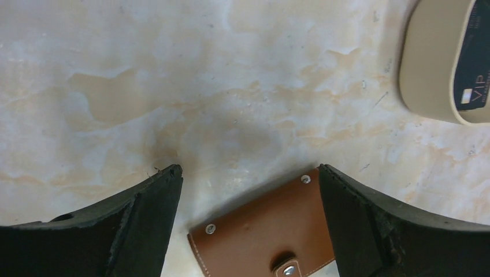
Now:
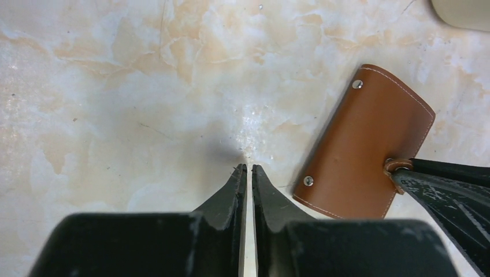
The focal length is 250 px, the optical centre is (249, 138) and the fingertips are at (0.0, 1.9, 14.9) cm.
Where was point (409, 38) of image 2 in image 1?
[380, 127]
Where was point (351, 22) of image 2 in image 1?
[322, 122]
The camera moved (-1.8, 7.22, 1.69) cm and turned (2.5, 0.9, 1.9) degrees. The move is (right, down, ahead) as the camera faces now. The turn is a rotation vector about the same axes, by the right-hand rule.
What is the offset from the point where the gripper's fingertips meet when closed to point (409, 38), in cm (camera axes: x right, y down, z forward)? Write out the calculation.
Match in image 1: (380, 127)
Lens distortion: small
With the camera's turn undone = (380, 127) rotated by (-2.5, -0.9, -1.9) degrees = (375, 134)
Parallax in y = 134 - 38 = 96 px
Pixels from centre = 134 - 138 = -4 px
Depth = (focal length * move down - pixels from centre * move ahead) / parallax = (250 * 7.22 - (-4) * 1.69) / 96 = (1805 - (-6.76)) / 96 = 1811.76 / 96 = 18.9 cm
Right of the camera: about 12.3 cm
Down from the camera: about -7.7 cm
From the fingertips = (right, down, depth) - fingertips = (12.3, -7.7, 18.9) - (0.0, 1.9, 14.9) = (12.3, -9.6, 4.0) cm
Between the fingers? no
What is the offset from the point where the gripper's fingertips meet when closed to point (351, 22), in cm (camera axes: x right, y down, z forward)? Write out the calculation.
Match in image 1: (322, 122)
Lens distortion: small
With the camera's turn undone = (322, 122) rotated by (-2.5, -0.9, -1.9) degrees = (317, 131)
Parallax in y = 131 - 22 = 109 px
Pixels from centre = 131 - 138 = -7 px
Depth = (focal length * move down - pixels from centre * move ahead) / parallax = (250 * 7.22 - (-7) * 1.69) / 109 = (1805 - (-11.83)) / 109 = 1816.83 / 109 = 16.7 cm
Right of the camera = (x - centre x) * depth / focal length = (351 - 249) * 16.7 / 250 = 6.8 cm
Down from the camera = (y - centre y) * depth / focal length = (22 - 138) * 16.7 / 250 = -7.7 cm
From the fingertips = (right, down, depth) - fingertips = (6.8, -7.7, 16.7) - (0.0, 1.9, 14.9) = (6.8, -9.6, 1.8) cm
Between the fingers? no
